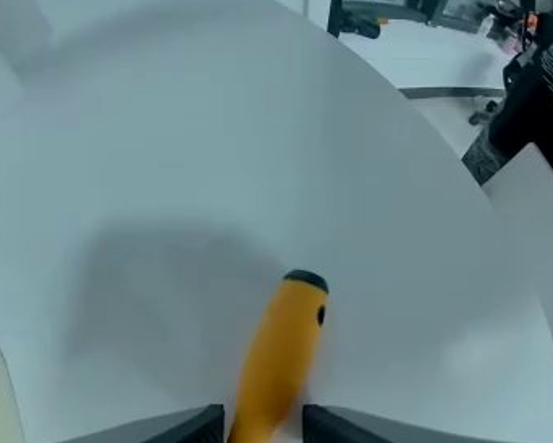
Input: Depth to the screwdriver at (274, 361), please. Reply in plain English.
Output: The screwdriver at (274, 361) sits about 8.3cm away.
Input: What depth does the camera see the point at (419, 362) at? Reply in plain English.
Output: That's 10.1cm.
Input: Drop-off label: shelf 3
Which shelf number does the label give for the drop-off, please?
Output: Shelf 3
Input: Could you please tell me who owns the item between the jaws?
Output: Sorry, the photo can't tell me.
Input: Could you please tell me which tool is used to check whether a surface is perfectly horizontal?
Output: A spirit level
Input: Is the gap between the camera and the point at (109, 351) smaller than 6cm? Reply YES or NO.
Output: NO
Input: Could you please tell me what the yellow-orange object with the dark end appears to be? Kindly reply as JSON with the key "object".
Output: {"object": "tool handle"}
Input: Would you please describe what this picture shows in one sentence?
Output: A yellow-orange tool handle with a dark end sits between two black gripper jaws above a smooth, pale surface, with some dark items in the background.
